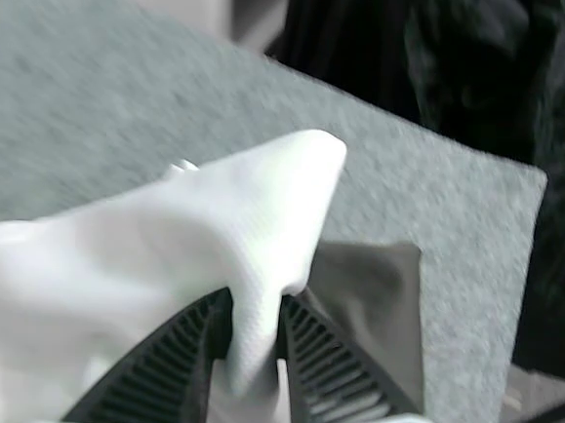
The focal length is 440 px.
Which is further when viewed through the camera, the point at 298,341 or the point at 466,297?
the point at 466,297

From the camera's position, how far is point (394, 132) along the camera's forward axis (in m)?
0.337

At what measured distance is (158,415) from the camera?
0.082m

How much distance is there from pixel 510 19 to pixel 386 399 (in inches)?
19.35

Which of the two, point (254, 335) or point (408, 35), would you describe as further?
point (408, 35)

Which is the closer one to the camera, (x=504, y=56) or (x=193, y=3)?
(x=504, y=56)

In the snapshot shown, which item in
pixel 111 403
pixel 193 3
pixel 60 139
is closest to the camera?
pixel 111 403

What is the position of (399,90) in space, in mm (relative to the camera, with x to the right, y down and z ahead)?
(130, -135, 492)

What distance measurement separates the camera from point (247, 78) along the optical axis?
1.145 ft

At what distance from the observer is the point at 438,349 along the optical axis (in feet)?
0.839

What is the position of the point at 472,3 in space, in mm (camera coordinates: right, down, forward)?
(195, -213, 453)

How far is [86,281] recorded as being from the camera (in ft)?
0.510

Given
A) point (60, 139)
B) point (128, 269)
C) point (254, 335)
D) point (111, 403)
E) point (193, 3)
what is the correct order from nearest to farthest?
point (111, 403) < point (254, 335) < point (128, 269) < point (60, 139) < point (193, 3)

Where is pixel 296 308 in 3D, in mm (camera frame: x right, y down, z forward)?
(4, 25, 116)

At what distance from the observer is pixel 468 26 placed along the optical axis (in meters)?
0.456

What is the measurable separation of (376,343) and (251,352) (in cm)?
13.4

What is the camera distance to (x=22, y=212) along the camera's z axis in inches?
10.97

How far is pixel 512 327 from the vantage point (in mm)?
269

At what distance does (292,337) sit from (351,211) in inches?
7.85

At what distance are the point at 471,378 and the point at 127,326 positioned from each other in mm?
197

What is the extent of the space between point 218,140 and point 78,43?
0.146 metres

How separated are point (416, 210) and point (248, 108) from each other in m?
0.143

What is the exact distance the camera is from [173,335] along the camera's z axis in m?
0.104
